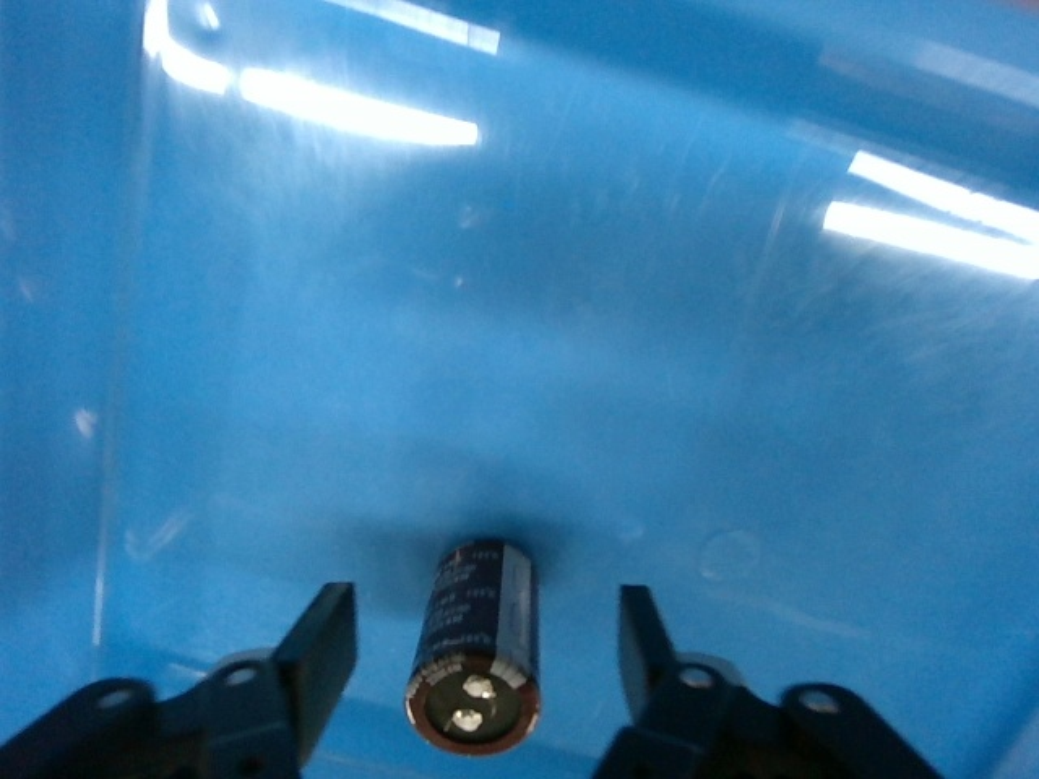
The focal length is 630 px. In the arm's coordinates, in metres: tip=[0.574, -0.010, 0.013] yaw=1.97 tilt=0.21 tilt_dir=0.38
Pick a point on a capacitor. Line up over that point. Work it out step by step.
Capacitor: at (471, 697)
Going straight down, the gripper lands at: (485, 634)
Offset right in the image ~ -0.001 m
Offset up in the image ~ 0.006 m (as if seen from straight overhead; perspective puts the point's pixel below the landing spot)
Image right, in the arm's axes = (cos(yaw), sin(yaw)) = (cos(1.97), sin(1.97)) = (-0.389, 0.921)
Image up, in the arm's axes = (-sin(yaw), cos(yaw)) = (-0.921, -0.389)
Move = offset right * image right + offset up * image up = -0.001 * (-0.389, 0.921) + 0.006 * (-0.921, -0.389) = (-0.005, -0.003) m
New position = tip + move = (0.574, -0.010) + (-0.005, -0.003) = (0.569, -0.013) m
Length of the move = sqrt((-0.005)**2 + (-0.003)**2) = 0.006 m
Lined up before moving (within 0.02 m)? 0.006 < 0.02, so yes
